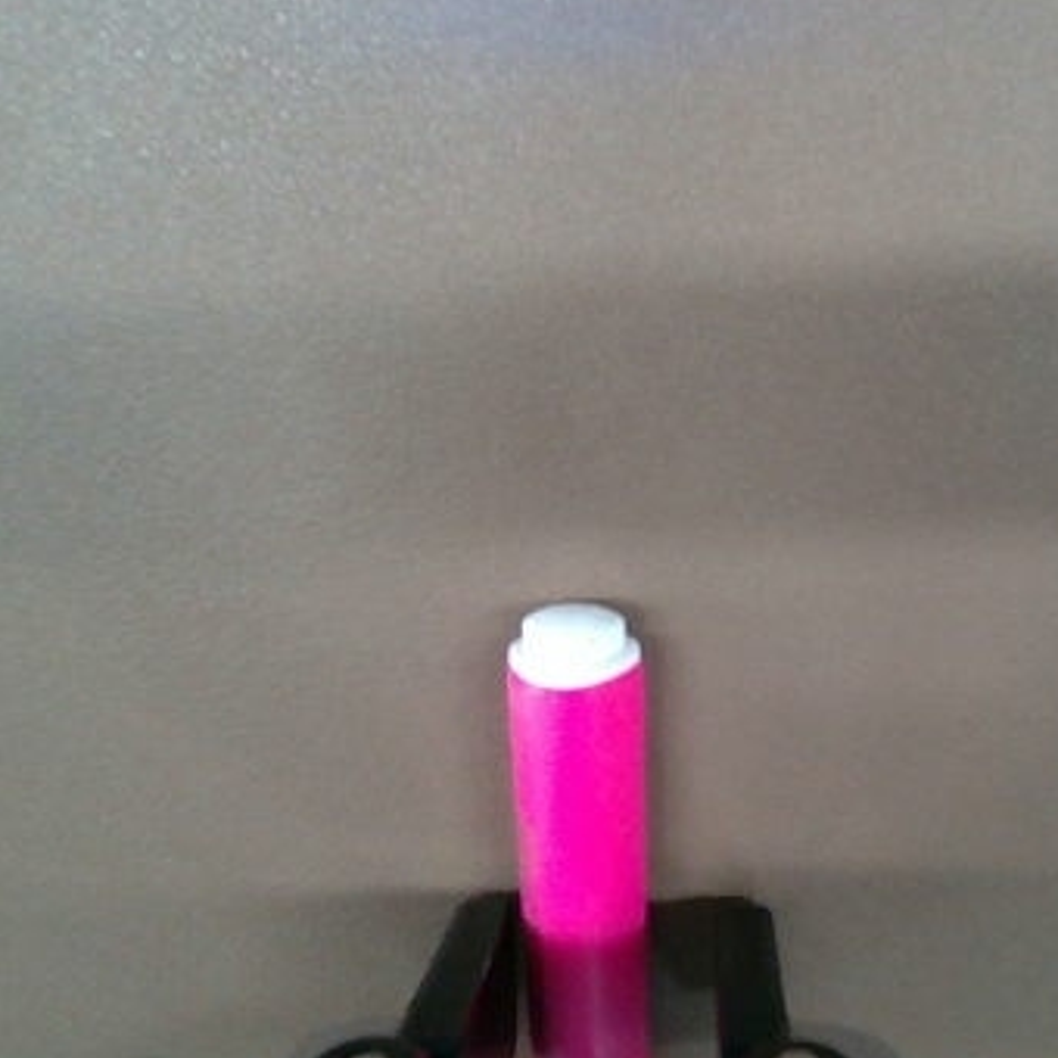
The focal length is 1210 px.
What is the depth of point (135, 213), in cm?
13.2
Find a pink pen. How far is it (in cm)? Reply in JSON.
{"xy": [574, 664], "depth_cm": 13.2}
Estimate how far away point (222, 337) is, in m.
0.136
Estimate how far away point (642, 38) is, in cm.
12.7
